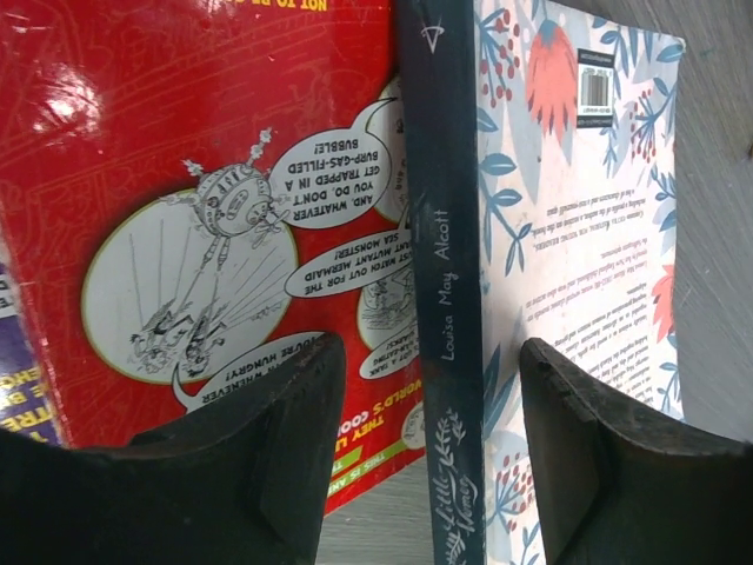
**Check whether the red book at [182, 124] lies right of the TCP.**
no

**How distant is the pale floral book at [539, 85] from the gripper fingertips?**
approx. 7.9 centimeters

